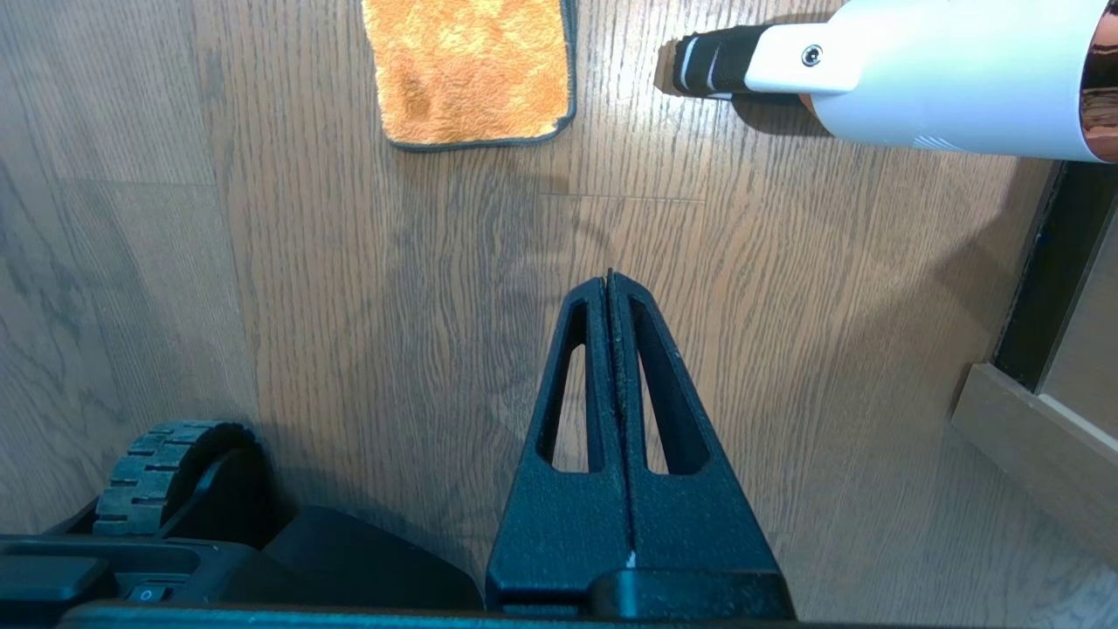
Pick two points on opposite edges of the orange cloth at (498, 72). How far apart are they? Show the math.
Physical size ≈ 13.9 cm
Opposite edges: (376, 72), (571, 72)
Apparent size = 571 - 376 = 195 px
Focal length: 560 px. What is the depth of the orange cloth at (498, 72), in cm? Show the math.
Distance = focal length × physical size / apparent size = 560 × 13.9 / 195 = 39.9 cm
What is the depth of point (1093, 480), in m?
0.347
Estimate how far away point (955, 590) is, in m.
0.582
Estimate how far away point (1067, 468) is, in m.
0.366
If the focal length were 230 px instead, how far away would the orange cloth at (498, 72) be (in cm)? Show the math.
Distance = focal length × physical size / apparent size = 230 × 13.9 / 195 = 16.4 cm
